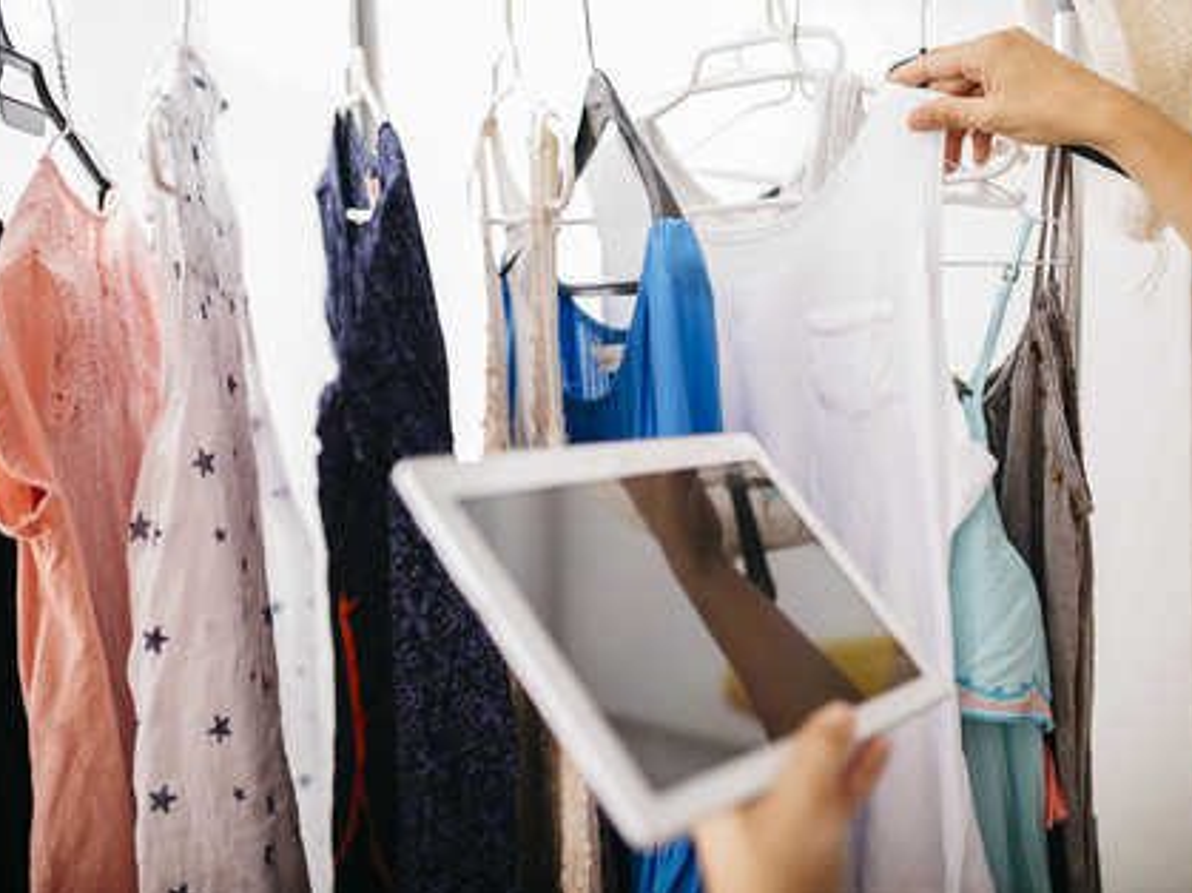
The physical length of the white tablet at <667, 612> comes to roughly 0.258 metres.
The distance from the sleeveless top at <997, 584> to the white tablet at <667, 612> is 0.371 metres.
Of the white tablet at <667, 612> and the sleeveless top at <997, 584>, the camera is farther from the sleeveless top.
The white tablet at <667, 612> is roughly 0.171 metres across.
